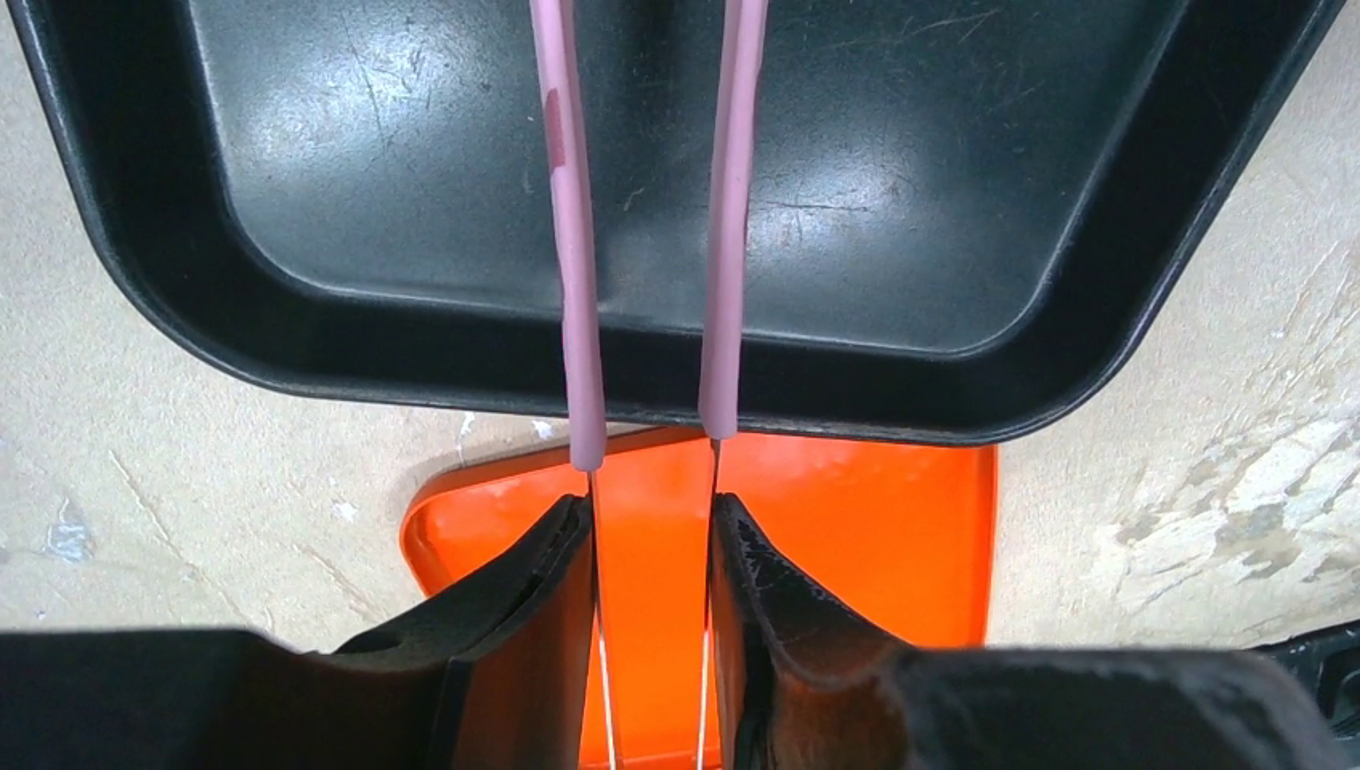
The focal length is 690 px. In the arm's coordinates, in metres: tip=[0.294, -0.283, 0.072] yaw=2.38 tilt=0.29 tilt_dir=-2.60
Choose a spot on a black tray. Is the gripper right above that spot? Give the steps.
Black tray: at (1007, 143)
Going straight down, the gripper lands at: (649, 420)
Gap right in the image ≈ 0.089 m
Gap up in the image ≈ 0.064 m
Image right, in the arm's axes = (cos(yaw), sin(yaw)) = (cos(2.38), sin(2.38)) = (-0.724, 0.690)
Image up, in the arm's axes = (-sin(yaw), cos(yaw)) = (-0.690, -0.724)
Move = gap right * image right + gap up * image up = 0.089 * (-0.724, 0.690) + 0.064 * (-0.690, -0.724) = (-0.109, 0.015) m
New position = tip + move = (0.294, -0.283) + (-0.109, 0.015) = (0.185, -0.268) m
Length of the move = sqrt((-0.109)^2 + 0.015^2) = 0.110 m
Lined up (within 0.02 m)? 0.110 >= 0.02, so no
